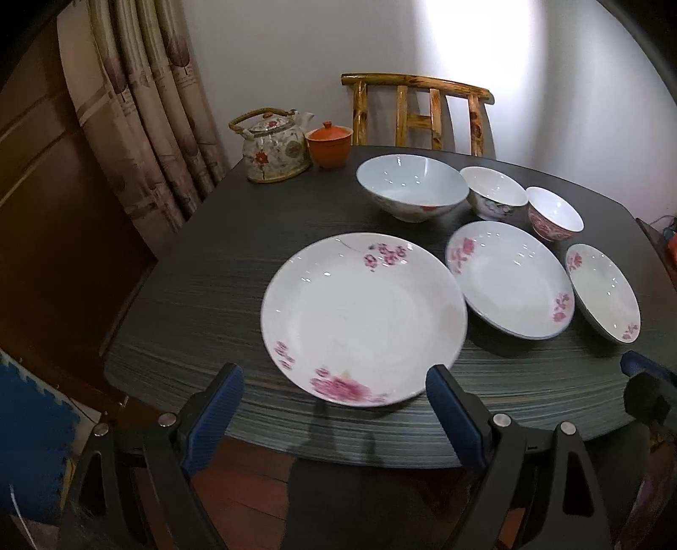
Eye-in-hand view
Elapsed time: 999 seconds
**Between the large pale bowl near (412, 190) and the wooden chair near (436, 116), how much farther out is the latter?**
about 7 inches

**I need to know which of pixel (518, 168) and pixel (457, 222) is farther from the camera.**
pixel (518, 168)

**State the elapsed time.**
999 seconds

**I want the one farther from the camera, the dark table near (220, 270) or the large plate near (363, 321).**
the dark table

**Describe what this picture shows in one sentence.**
A dark table holds white floral plates, several bowls, a flowered teapot and a small orange lidded pot, with a wooden chair behind it and gripper fingers in the foreground.

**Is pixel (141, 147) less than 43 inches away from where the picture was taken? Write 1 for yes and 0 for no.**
1

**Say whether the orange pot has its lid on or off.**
The orange pot has its lid on.

